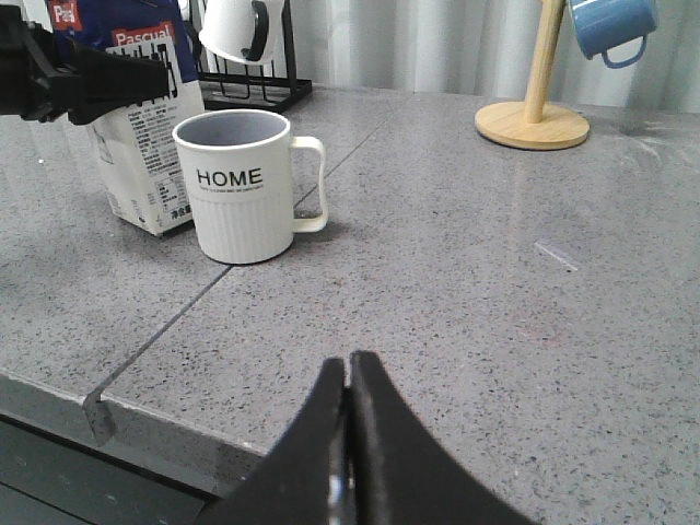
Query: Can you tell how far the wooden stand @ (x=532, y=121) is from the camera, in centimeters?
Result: 62.2 cm.
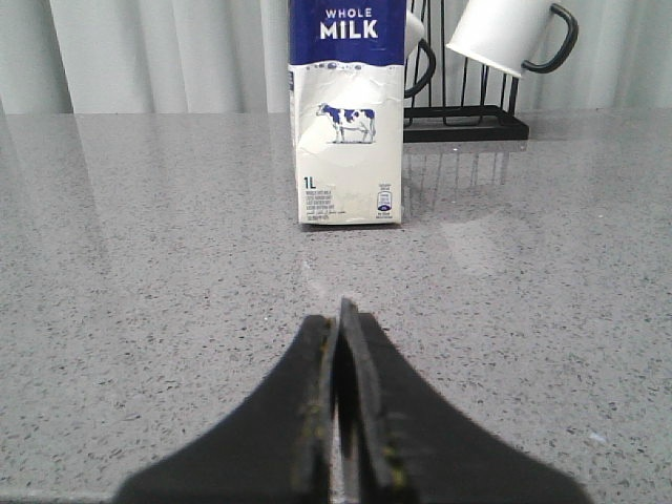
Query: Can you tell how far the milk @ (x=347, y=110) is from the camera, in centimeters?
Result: 33.6 cm.
